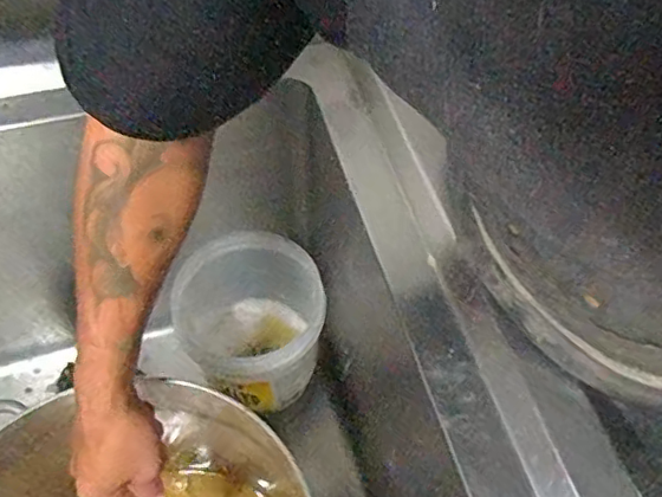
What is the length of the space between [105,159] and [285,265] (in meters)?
0.449

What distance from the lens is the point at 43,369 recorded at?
0.902m

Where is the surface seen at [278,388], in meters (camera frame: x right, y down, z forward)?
(-0.060, 0.159, 0.752)

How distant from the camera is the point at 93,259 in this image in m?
0.442

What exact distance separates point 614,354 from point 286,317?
1.767ft

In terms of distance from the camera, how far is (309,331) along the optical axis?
70.0 centimetres

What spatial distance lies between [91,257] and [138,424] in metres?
0.140

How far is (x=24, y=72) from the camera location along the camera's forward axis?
62.6 centimetres

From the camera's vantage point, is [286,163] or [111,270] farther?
[286,163]

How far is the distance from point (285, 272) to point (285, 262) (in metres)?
0.021

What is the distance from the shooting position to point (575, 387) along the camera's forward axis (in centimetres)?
43.9

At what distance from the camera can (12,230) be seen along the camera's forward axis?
0.718 meters

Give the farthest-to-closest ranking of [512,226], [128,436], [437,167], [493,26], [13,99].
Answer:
[13,99] → [437,167] → [128,436] → [512,226] → [493,26]

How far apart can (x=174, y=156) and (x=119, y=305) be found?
0.361 feet

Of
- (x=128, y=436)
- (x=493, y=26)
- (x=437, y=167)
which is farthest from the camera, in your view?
(x=437, y=167)

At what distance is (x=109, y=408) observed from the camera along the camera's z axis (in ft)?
1.581

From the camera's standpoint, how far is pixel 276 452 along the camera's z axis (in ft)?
2.480

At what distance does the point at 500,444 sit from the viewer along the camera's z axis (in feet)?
1.430

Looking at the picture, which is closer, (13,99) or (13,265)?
(13,99)

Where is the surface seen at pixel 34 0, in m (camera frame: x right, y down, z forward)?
(-0.279, -0.234, 0.624)

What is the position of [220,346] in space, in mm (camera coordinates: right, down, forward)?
(-138, 121, 824)

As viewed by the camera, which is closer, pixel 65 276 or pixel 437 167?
pixel 437 167

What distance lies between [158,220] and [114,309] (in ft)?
0.233
